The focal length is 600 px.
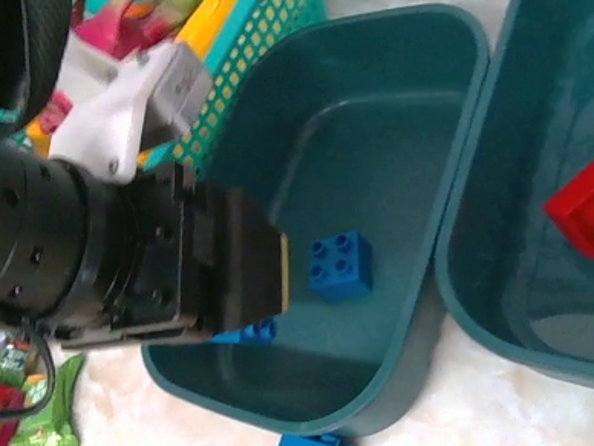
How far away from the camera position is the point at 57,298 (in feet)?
0.639

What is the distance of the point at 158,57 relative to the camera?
0.245 metres

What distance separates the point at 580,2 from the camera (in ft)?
1.138

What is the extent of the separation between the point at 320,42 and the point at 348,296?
16.5 cm

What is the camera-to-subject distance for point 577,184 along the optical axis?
0.942 feet

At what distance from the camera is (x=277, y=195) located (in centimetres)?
42.1

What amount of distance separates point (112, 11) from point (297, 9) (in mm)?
159

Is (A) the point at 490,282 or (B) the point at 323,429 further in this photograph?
(A) the point at 490,282

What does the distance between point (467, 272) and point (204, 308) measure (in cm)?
12.3

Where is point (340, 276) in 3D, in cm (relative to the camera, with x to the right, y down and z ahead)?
(2.4, 3.1, 34.1)

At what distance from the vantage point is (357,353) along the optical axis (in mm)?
335

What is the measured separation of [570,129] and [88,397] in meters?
0.365

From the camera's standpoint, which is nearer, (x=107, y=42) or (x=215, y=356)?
(x=215, y=356)

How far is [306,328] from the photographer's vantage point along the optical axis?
1.182 ft

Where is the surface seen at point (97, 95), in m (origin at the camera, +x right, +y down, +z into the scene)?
(-0.085, -0.054, 0.256)

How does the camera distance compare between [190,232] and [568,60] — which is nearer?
[190,232]

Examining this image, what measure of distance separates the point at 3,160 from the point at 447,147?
0.265 meters

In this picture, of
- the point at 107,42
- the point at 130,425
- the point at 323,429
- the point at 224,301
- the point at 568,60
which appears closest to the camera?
the point at 224,301

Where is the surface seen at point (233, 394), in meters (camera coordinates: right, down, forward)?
(-0.039, 0.104, 0.357)

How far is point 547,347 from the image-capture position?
0.940ft

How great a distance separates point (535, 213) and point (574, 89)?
0.079 metres

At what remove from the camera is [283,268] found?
0.270 meters

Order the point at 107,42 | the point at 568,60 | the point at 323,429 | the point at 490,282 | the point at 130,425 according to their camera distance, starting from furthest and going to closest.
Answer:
the point at 107,42 > the point at 130,425 > the point at 568,60 > the point at 490,282 > the point at 323,429
